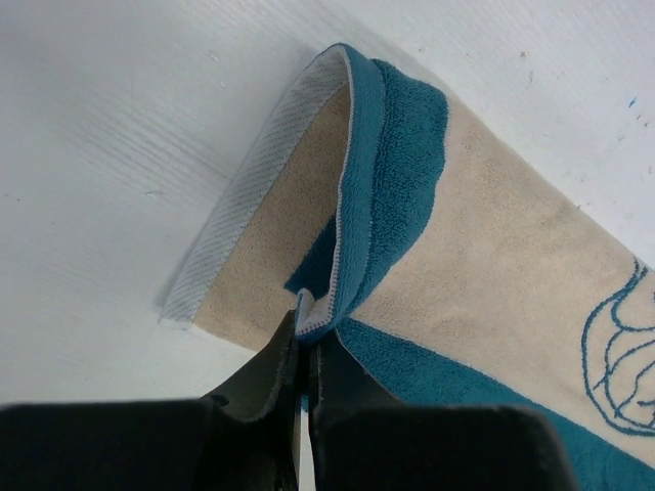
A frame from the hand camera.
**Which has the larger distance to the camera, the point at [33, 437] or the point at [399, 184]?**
the point at [399, 184]

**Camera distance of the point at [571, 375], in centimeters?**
28.9 centimeters

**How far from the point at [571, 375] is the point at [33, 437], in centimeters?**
33.4 centimeters

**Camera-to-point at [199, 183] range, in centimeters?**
20.1 centimeters

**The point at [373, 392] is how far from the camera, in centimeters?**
7.6 centimeters

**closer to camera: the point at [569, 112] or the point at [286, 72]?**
the point at [286, 72]

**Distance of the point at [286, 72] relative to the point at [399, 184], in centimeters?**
7.9 centimeters

